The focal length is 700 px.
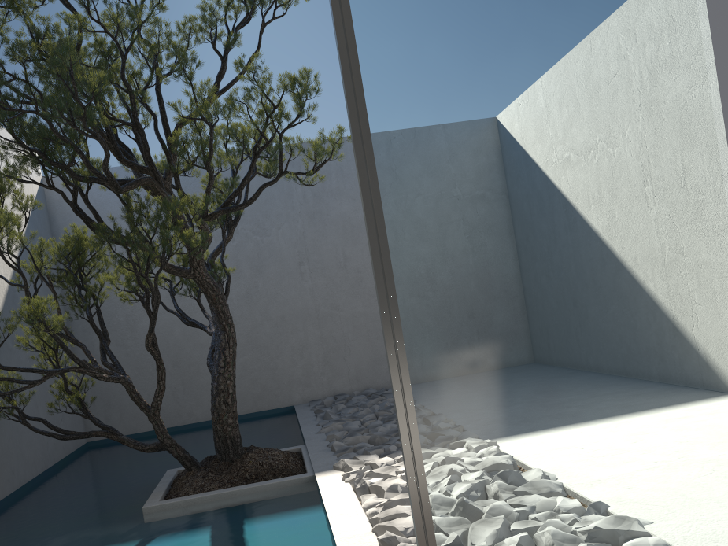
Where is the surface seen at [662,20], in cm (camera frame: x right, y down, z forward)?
(72, -61, 173)

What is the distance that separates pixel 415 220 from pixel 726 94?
0.81 meters

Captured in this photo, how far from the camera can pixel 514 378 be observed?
1621 millimetres

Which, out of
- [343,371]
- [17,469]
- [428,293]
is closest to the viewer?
[428,293]

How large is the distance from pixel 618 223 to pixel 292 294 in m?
5.89

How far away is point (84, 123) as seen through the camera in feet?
10.8

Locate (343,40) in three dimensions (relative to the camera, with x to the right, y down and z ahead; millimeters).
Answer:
(-46, -522, 1606)

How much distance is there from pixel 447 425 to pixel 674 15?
1.13 m

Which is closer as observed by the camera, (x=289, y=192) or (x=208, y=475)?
(x=208, y=475)

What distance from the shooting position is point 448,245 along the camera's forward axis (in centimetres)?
162

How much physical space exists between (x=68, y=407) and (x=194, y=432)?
1.22 metres

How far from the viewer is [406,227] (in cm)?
161

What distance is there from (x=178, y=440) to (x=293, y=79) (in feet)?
13.2

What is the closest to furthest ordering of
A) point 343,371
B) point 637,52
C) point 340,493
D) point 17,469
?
1. point 637,52
2. point 340,493
3. point 17,469
4. point 343,371

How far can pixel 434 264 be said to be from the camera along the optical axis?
1613 mm

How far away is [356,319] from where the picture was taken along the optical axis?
7.48 metres

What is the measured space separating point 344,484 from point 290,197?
4305 mm

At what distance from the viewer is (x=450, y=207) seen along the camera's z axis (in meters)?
1.63

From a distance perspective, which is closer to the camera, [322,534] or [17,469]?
[322,534]

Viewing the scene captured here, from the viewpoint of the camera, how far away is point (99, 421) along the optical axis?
4.54m

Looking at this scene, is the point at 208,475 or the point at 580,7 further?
the point at 208,475

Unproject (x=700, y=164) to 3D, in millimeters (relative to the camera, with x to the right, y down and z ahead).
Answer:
(817, -261, 1720)

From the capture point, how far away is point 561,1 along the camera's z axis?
170cm
